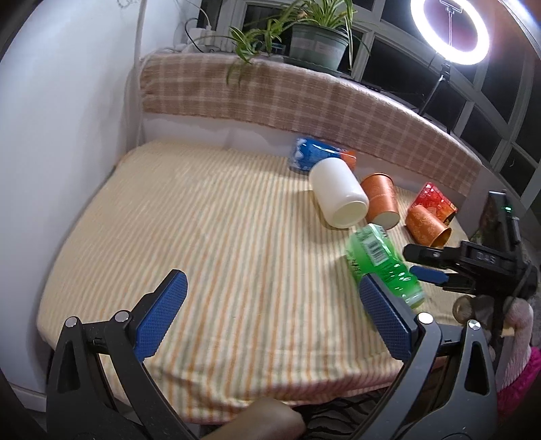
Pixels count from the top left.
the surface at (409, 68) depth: 0.804 m
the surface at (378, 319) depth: 0.081 m
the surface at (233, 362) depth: 0.155 m
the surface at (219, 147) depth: 0.427 m
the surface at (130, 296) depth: 0.173 m
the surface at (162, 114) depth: 0.383 m
